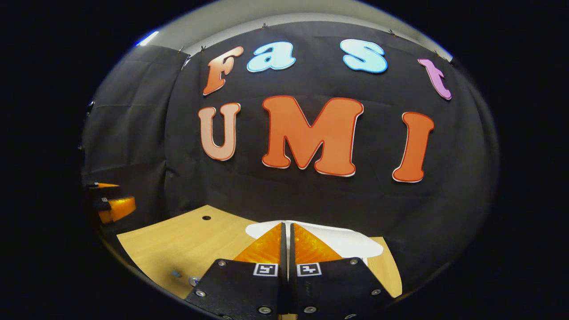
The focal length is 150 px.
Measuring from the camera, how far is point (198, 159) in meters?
0.726

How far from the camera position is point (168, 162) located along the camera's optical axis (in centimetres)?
63.7

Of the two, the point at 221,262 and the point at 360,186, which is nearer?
the point at 221,262

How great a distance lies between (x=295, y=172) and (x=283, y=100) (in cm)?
29.9

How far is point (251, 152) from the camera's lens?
0.566 m

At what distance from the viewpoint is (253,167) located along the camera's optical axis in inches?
23.11

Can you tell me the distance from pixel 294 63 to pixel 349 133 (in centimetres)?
35.6

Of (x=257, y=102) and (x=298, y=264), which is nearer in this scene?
(x=298, y=264)

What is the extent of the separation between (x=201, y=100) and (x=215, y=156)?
0.365 meters

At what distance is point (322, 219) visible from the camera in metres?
0.550

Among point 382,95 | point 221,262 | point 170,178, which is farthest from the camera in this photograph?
point 170,178

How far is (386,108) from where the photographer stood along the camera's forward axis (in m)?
0.344

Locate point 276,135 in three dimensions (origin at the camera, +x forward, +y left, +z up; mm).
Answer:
(502, 33, 115)

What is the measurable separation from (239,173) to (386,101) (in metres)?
0.674

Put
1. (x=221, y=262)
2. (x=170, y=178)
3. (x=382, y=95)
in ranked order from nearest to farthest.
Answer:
(x=221, y=262), (x=382, y=95), (x=170, y=178)

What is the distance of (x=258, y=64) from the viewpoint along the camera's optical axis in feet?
1.476

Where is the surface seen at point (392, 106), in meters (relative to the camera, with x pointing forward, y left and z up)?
(0.333, -0.353, 0.218)

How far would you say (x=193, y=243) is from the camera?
42.5cm

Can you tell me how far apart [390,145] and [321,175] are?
10.87 inches

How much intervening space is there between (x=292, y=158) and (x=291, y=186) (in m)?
0.130

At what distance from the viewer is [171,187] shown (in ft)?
2.157

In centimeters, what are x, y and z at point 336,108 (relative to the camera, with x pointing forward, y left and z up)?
(39.9, -16.2, 19.9)

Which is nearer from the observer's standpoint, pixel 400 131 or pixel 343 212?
pixel 400 131
